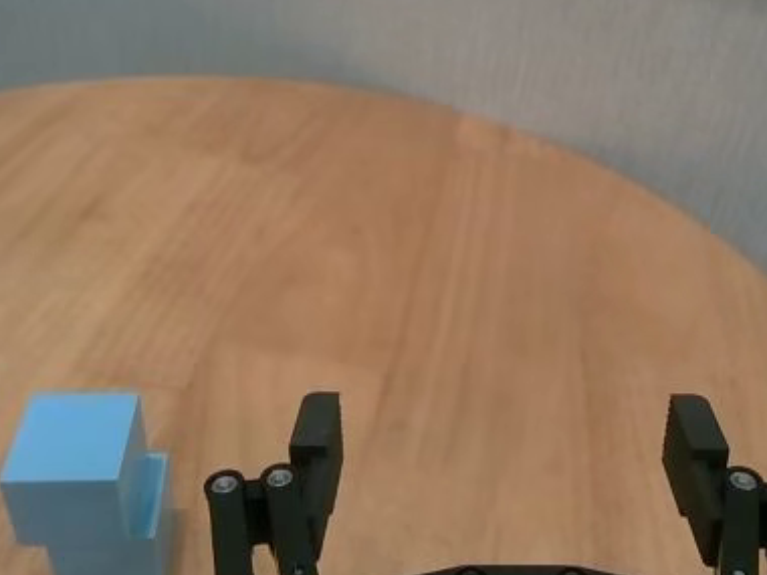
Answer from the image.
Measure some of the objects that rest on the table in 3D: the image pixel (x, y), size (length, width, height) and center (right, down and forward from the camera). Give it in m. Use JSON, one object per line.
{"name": "blue block", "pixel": [73, 469], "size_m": [0.032, 0.028, 0.060], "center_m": [-0.086, 0.064, 0.250]}

